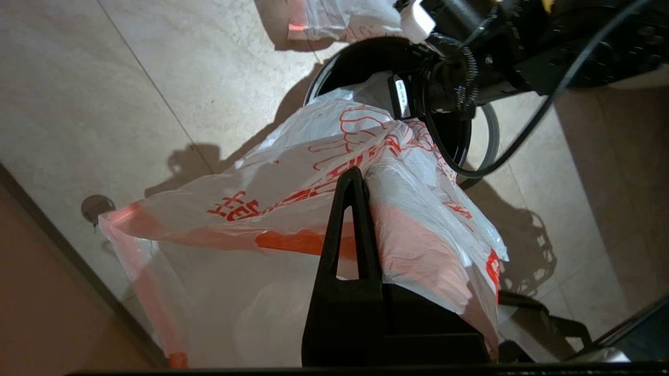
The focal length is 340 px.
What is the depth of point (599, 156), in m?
0.90
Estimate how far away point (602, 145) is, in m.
0.90
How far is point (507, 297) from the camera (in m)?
0.65
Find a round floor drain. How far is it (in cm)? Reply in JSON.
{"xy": [96, 205], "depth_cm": 66.8}
